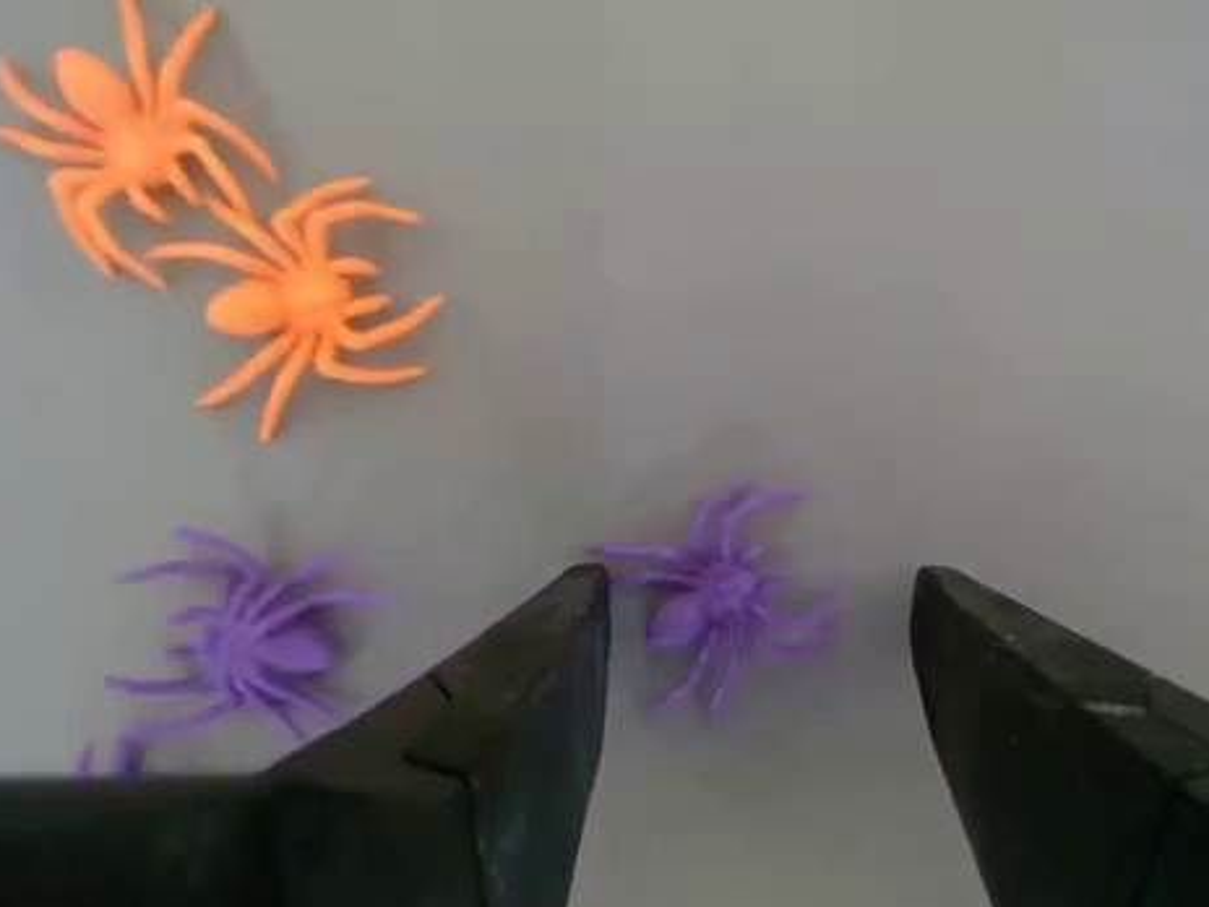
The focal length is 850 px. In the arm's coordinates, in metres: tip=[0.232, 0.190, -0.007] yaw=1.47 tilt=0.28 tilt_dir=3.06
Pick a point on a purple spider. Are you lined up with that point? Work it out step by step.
Purple spider: pixel (715, 608)
Where the gripper would land: (767, 614)
Offset right in the image ≈ -0.007 m
Offset up in the image ≈ 0.000 m
Image right, in the arm's axes = (cos(yaw), sin(yaw)) = (cos(1.47), sin(1.47)) = (0.101, 0.995)
Image up, in the arm's axes = (-sin(yaw), cos(yaw)) = (-0.995, 0.101)
Move = offset right × image right + offset up × image up = -0.007 × (0.101, 0.995) + 0.000 × (-0.995, 0.101) = (-0.001, -0.007) m
Target = tip + move = (0.232, 0.190) + (-0.001, -0.007) = (0.231, 0.183) m
Distance to move = √((-0.001)² + (-0.007)²) = 0.007 m
Lined up (within 0.02 m)? 0.007 < 0.02, so yes
